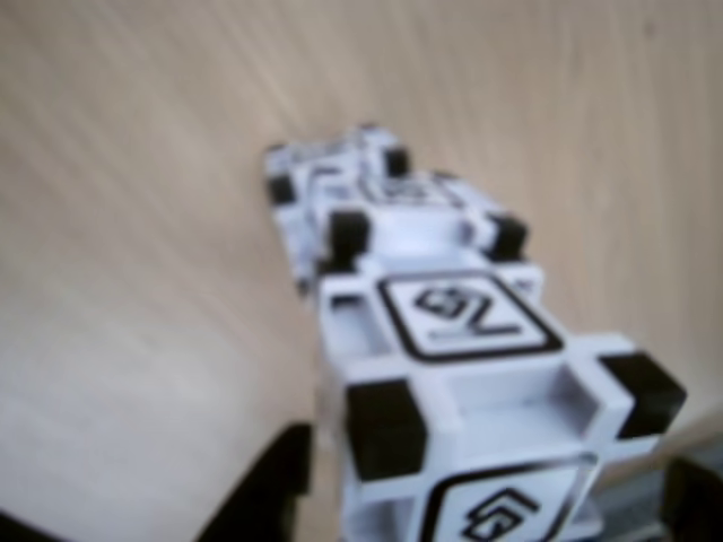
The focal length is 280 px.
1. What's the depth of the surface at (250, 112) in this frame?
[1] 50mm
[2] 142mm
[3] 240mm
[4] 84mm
2
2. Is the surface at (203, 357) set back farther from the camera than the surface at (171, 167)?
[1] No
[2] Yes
2
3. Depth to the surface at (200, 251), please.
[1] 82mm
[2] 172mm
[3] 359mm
2
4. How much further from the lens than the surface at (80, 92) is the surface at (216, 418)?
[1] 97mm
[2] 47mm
1
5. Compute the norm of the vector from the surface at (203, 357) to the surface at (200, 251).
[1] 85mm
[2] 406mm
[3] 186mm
1
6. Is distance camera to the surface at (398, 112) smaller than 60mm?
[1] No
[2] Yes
1
